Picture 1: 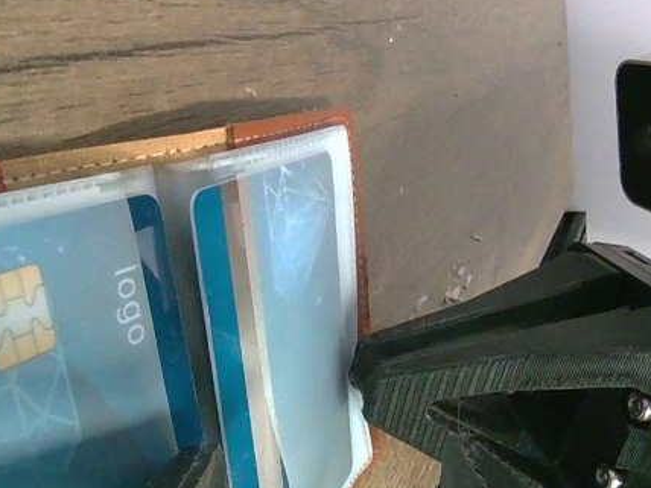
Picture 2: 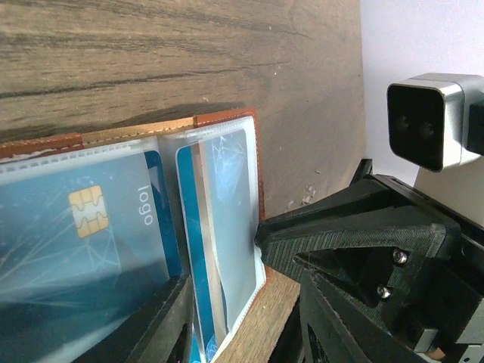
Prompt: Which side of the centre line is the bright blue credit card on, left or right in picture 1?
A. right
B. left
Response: B.

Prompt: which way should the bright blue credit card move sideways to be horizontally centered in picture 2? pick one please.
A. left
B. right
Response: B.

